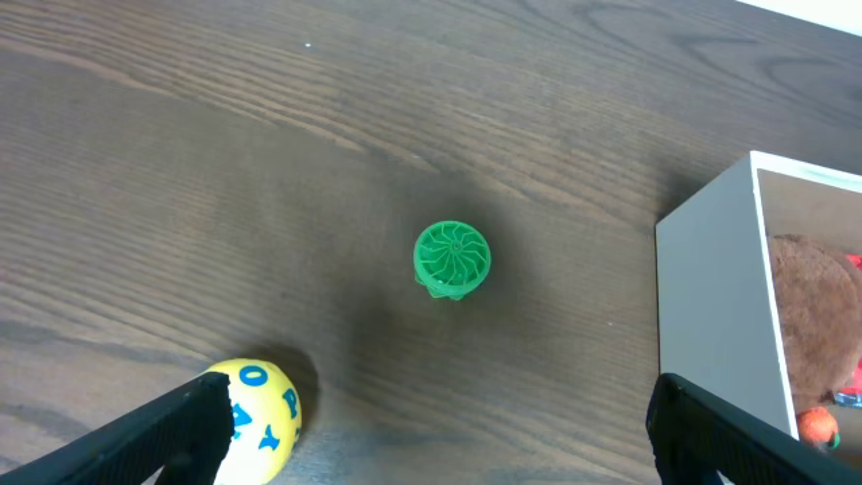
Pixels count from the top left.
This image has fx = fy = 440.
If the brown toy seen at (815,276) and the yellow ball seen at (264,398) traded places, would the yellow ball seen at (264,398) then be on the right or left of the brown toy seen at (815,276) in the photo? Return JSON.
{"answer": "right"}
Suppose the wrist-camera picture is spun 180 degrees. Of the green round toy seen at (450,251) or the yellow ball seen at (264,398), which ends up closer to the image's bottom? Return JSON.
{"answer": "the green round toy"}
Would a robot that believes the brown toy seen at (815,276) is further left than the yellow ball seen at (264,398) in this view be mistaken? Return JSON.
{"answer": "yes"}
